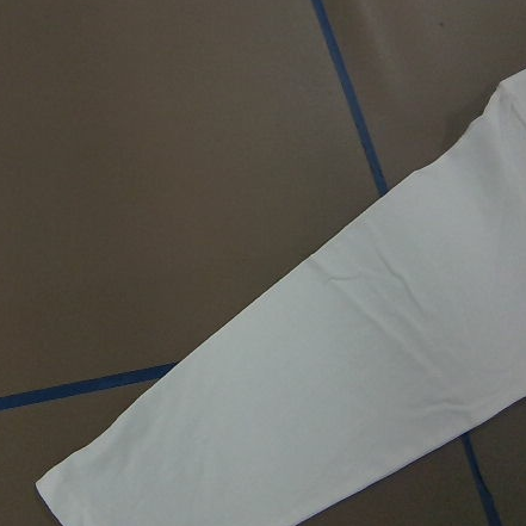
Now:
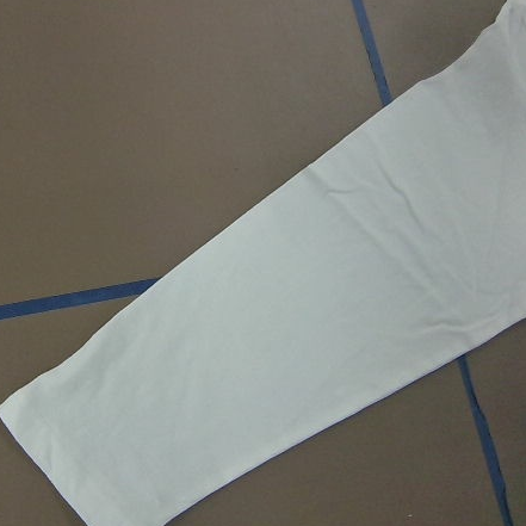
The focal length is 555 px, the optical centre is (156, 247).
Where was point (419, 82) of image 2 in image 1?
[413, 172]
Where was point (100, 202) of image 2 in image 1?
[124, 295]
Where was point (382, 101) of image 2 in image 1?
[379, 191]
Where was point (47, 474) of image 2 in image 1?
out of view
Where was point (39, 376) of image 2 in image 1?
[72, 454]
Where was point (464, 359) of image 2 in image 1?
[467, 437]
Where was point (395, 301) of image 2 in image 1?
[397, 380]
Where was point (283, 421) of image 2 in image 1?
[293, 496]
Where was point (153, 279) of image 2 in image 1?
[171, 364]
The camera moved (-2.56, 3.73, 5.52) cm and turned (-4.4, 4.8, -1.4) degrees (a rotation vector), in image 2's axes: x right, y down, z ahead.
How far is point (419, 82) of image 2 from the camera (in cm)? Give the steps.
Match in image 1: (413, 172)
Lens distortion: small
With the camera's turn undone = (413, 172) rotated by (4.4, -4.8, 1.4) degrees = (364, 137)
Parallax in x = 364 − 419 = -55 px
Pixels from centre = 364 − 156 = 208 px
Depth = (focal length × move right − pixels from centre × move ahead) / parallax = (555 × (-2.56) − 208 × 5.52) / (-55) = (-1420.8 − 1148.16) / (-55) = -2568.96 / (-55) = 46.7 cm
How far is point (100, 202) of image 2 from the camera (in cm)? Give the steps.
Match in image 1: (124, 295)
Lens distortion: small
With the camera's turn undone = (124, 295) rotated by (4.4, -4.8, 1.4) degrees = (77, 251)
Parallax in y = 251 − 202 = 49 px
Pixels from centre = 251 − 247 = 4 px
Depth = (focal length × move down − pixels from centre × move ahead) / parallax = (555 × 3.73 − 4 × 5.52) / 49 = (2070.15 − 22.08) / 49 = 2048.07 / 49 = 41.8 cm
